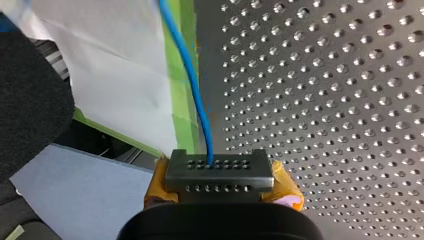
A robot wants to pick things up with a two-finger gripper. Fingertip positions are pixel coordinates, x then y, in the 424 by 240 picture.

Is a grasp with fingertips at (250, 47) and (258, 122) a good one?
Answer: No

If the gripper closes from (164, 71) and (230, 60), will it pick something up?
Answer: No

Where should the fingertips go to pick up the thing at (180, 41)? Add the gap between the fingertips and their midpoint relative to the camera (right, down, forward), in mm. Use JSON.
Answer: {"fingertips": [[179, 22], [206, 102]], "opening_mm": 48, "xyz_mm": [-10, -32, 157]}

